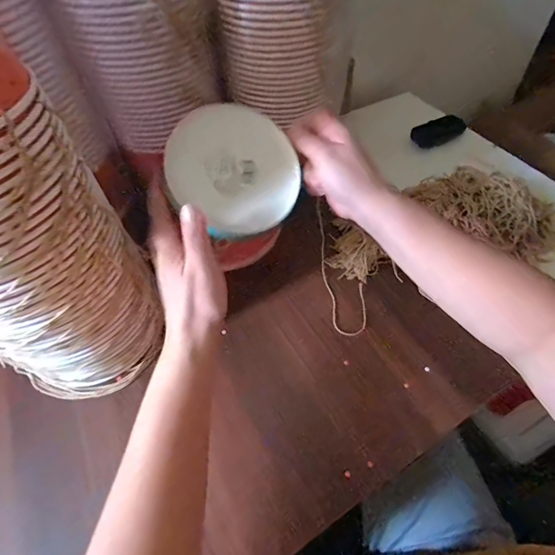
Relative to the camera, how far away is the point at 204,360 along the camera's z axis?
28.5 cm

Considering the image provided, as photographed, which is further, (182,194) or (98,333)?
(98,333)

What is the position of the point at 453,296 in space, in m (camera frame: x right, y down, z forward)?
(0.165, 0.017, 0.322)

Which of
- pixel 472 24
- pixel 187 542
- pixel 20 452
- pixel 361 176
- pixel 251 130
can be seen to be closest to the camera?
pixel 187 542

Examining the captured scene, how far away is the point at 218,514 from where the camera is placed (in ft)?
1.170

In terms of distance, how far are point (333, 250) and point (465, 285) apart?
230mm

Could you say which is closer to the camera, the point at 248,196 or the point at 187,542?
the point at 187,542

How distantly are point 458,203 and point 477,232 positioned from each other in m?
0.052

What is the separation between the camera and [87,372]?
16.29 inches

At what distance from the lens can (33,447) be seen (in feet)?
1.302

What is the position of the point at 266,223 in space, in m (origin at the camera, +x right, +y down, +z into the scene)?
(-0.011, -0.056, 0.357)

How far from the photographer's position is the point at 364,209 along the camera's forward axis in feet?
1.053

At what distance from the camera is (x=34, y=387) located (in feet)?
1.421

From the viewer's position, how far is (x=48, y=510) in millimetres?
367

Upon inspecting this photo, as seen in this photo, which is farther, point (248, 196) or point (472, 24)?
point (472, 24)

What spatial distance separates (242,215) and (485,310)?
244 mm

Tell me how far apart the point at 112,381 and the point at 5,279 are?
0.202 m

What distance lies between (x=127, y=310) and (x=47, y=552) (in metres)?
0.225

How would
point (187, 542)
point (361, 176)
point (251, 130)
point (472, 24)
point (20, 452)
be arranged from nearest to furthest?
point (187, 542) → point (361, 176) → point (251, 130) → point (20, 452) → point (472, 24)

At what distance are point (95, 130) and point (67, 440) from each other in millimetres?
352

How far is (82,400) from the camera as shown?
0.426 metres

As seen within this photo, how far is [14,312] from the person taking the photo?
0.299 meters

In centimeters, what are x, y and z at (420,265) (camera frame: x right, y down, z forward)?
(13.5, -1.2, 32.3)
